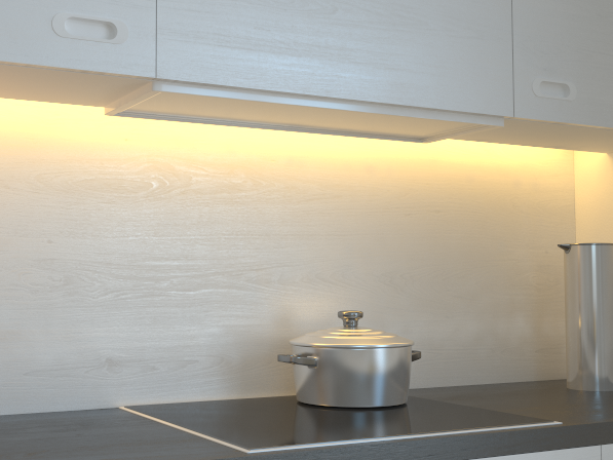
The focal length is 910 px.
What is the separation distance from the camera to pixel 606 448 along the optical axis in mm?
1733

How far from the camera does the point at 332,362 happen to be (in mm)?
1841

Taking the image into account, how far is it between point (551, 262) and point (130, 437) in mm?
1423

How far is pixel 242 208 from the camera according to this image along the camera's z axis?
203 cm

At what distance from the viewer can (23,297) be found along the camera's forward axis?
5.76 ft

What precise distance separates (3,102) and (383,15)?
30.0 inches

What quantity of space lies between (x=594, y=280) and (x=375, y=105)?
814 mm

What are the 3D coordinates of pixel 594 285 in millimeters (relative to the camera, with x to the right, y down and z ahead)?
(684, 134, 2249)

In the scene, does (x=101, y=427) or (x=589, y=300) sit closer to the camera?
(x=101, y=427)

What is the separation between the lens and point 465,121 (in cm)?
189

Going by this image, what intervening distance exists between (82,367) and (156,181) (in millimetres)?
419

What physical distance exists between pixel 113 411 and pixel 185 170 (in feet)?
1.75

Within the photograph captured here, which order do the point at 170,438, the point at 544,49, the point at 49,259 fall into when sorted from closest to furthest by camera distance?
1. the point at 170,438
2. the point at 49,259
3. the point at 544,49

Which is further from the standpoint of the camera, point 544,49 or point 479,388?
point 479,388

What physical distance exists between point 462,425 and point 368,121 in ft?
2.13

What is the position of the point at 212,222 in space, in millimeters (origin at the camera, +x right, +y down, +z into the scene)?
(-208, -17, 1984)

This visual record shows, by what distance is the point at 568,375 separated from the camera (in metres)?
2.29

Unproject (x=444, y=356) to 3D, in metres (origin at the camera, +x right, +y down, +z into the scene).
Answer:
(0.34, 0.32, 2.30)

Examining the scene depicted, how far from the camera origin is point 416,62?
1807 millimetres

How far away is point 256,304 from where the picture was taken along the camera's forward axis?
6.66 ft

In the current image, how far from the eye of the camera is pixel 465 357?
234 cm

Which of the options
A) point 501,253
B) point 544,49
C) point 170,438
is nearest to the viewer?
point 170,438

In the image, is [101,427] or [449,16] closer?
[101,427]
